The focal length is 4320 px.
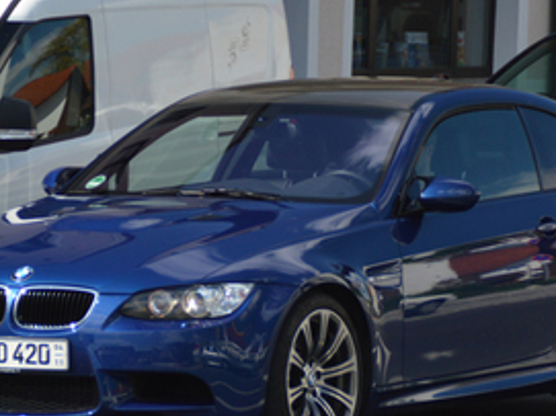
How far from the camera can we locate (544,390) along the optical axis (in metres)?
17.7

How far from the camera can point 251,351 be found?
49.2ft

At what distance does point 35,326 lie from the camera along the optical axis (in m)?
15.1

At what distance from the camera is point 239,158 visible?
17077mm

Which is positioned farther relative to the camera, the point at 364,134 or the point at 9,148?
the point at 9,148

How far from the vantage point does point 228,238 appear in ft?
50.7

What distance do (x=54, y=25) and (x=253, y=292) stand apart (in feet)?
21.1

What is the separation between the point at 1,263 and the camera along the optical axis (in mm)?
15426

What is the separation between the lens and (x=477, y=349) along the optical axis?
55.4 feet

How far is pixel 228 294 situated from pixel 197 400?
0.39 meters

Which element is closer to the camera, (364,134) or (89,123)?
(364,134)

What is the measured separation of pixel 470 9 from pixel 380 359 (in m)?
29.0

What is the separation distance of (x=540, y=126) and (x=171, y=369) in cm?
376

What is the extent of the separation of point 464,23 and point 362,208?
94.1 ft

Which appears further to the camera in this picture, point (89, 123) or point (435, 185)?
point (89, 123)

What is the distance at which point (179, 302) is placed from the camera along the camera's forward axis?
15.0 m

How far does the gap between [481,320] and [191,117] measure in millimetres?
1825

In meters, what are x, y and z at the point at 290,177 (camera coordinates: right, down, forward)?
(0.05, -0.12, 16.80)

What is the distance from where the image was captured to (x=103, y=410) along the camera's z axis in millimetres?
14947

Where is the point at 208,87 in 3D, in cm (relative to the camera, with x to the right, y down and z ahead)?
(-38, -66, 2343)

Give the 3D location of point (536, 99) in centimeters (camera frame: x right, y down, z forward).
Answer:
(109, -46, 1830)
